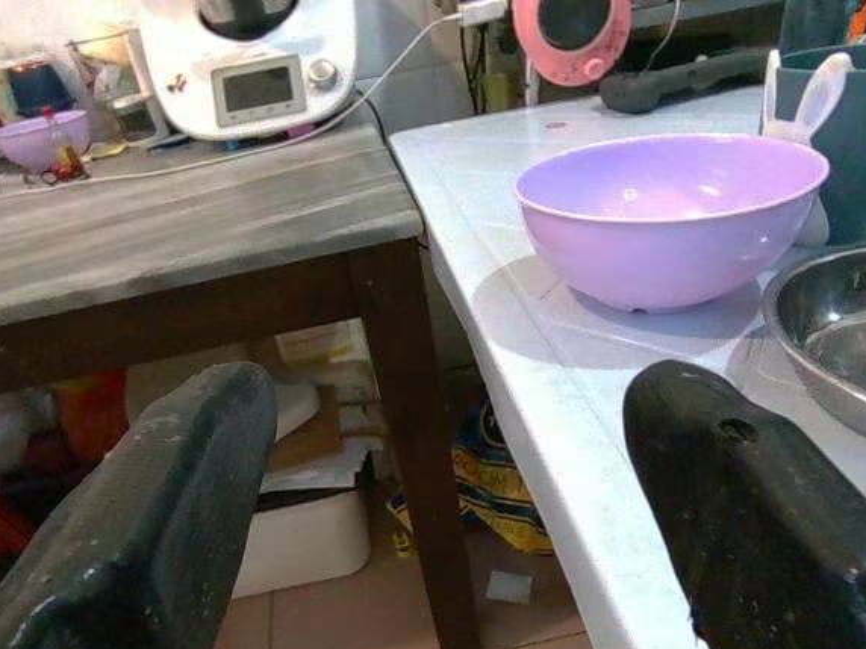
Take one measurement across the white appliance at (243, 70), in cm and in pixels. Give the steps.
Physical span: about 27.0 cm
Endpoints: (149, 70), (355, 70)
Span in pixels = 355 - 149 = 206 px
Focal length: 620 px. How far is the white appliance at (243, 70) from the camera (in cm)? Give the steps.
Distance from the camera = focal length * physical span / span in pixels = 620 * 27.0 / 206 = 81.3 cm
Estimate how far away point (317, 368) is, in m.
1.082
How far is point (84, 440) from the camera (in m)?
1.087
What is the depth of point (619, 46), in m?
0.725
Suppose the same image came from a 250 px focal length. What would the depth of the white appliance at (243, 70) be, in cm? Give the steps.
Distance from the camera = focal length * physical span / span in pixels = 250 * 27.0 / 206 = 32.8 cm
